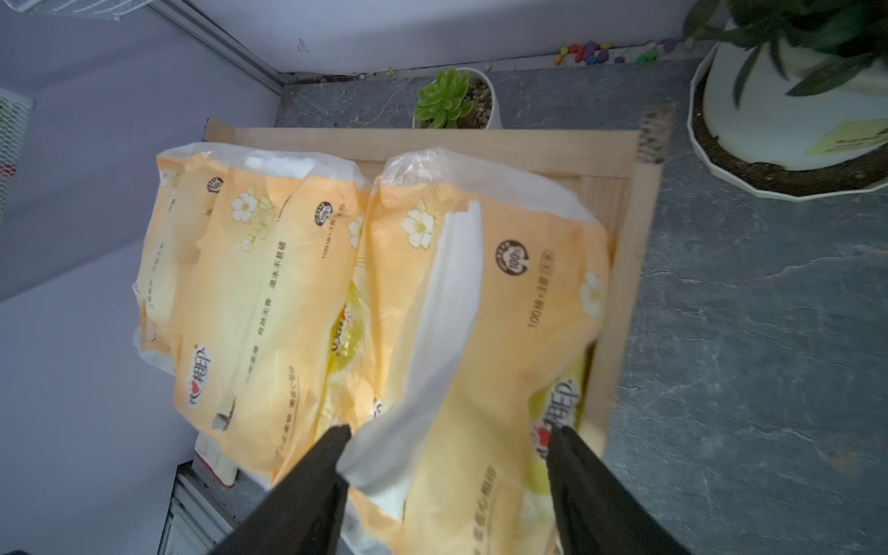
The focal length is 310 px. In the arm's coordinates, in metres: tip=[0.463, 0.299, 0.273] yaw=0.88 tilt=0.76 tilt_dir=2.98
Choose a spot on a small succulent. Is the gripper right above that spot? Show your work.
Small succulent: pixel (447, 101)
Spot straight below the gripper: (554, 363)
Error right in the image ≈ -0.069 m
Error up in the image ≈ 0.227 m
Image right, in the arm's axes = (cos(yaw), sin(yaw)) = (cos(0.88), sin(0.88)) = (0.637, 0.771)
Image up, in the arm's axes = (-sin(yaw), cos(yaw)) = (-0.771, 0.637)
Move = error right × image right + error up × image up = -0.069 × (0.637, 0.771) + 0.227 × (-0.771, 0.637) = (-0.219, 0.091) m
Target = tip + move = (0.463, 0.299) + (-0.219, 0.091) = (0.244, 0.390) m
Length of the move = √((-0.219)² + 0.091²) = 0.237 m
Lined up (within 0.02 m)? 0.237 ≥ 0.02, so no
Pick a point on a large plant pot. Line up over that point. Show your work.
Large plant pot: pixel (787, 134)
Spot straight below the gripper: (554, 363)
Error right in the image ≈ 0.171 m
Error up in the image ≈ 0.158 m
Image right, in the arm's axes = (cos(yaw), sin(yaw)) = (cos(0.88), sin(0.88)) = (0.637, 0.771)
Image up, in the arm's axes = (-sin(yaw), cos(yaw)) = (-0.771, 0.637)
Move = error right × image right + error up × image up = 0.171 × (0.637, 0.771) + 0.158 × (-0.771, 0.637) = (-0.013, 0.232) m
Target = tip + move = (0.463, 0.299) + (-0.013, 0.232) = (0.450, 0.531) m
Length of the move = √((-0.013)² + 0.232²) = 0.232 m
Lined up already (within 0.02 m)? 0.232 ≥ 0.02, so no
